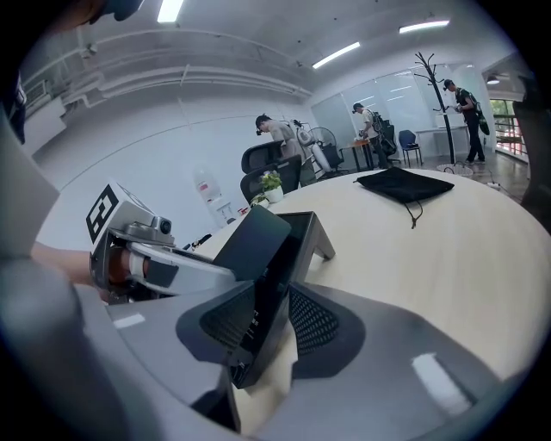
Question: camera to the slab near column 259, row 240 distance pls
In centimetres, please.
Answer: I'd estimate 11.8 centimetres.

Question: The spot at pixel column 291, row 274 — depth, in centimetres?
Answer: Close to 10.9 centimetres.

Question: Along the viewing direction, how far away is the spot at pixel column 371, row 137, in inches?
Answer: Somewhere near 88.4 inches.

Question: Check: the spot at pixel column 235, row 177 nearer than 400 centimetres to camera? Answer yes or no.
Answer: yes

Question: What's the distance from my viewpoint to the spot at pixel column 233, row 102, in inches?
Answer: 80.5 inches.

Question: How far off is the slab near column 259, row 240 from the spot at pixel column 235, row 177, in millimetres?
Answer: About 2257 millimetres, straight-line.

